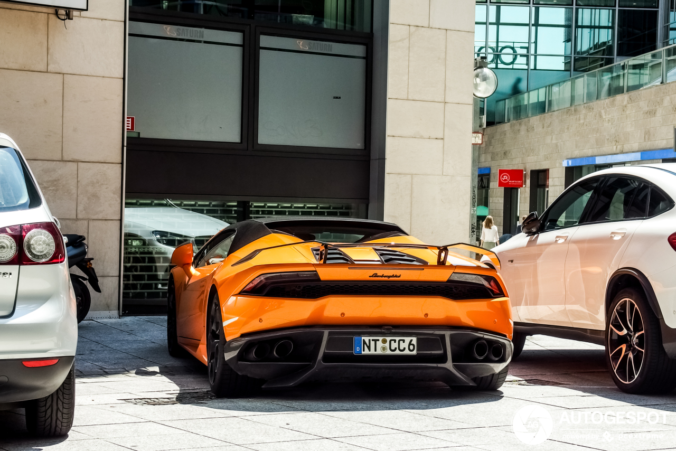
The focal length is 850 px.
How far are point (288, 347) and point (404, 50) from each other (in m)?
7.71

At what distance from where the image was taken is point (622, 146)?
25.4 meters

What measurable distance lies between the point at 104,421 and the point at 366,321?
1633 mm

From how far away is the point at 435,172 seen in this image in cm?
1234

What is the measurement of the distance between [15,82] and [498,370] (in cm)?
714

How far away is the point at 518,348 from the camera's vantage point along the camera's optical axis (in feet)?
26.4

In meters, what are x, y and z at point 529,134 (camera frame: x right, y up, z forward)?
(7.21, 3.40, 32.09)

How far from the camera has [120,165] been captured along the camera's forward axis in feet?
34.6

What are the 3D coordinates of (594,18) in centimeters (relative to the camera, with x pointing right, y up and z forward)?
(1053, 850, 3503)

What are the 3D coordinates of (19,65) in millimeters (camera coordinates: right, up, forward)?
(-3765, 1890, 10109)

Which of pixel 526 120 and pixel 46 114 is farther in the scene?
pixel 526 120

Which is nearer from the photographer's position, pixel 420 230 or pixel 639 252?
pixel 639 252

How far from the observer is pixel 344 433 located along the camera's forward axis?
4438mm

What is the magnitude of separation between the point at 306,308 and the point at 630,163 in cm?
2193

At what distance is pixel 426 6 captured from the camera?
12258 mm

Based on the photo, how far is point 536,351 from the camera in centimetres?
882

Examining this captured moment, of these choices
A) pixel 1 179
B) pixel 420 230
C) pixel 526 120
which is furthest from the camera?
pixel 526 120

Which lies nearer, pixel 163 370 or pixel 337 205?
pixel 163 370

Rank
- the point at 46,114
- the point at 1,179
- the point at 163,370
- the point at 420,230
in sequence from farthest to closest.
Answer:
1. the point at 420,230
2. the point at 46,114
3. the point at 163,370
4. the point at 1,179

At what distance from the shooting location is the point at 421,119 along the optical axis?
12.3 metres

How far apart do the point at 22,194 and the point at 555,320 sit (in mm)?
4526

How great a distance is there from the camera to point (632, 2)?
34531mm

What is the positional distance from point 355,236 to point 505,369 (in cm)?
173
